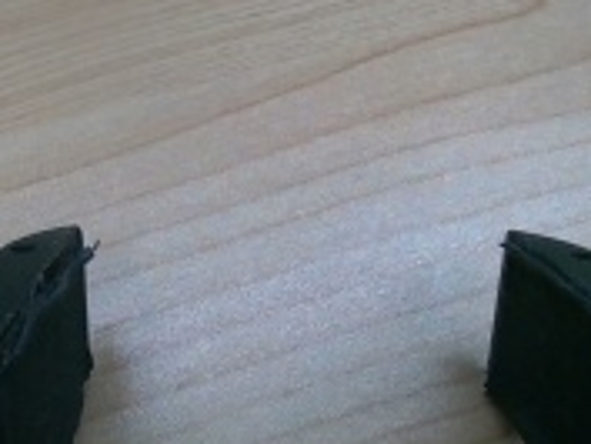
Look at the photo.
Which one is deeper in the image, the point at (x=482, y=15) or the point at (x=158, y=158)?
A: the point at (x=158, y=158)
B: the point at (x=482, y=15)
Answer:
B
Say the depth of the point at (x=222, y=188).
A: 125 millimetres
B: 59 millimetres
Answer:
A
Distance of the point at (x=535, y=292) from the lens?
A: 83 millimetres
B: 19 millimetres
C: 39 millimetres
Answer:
A
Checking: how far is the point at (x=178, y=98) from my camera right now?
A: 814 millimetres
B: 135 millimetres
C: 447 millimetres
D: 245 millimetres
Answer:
B
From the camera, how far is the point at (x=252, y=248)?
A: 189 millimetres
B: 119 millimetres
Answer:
B
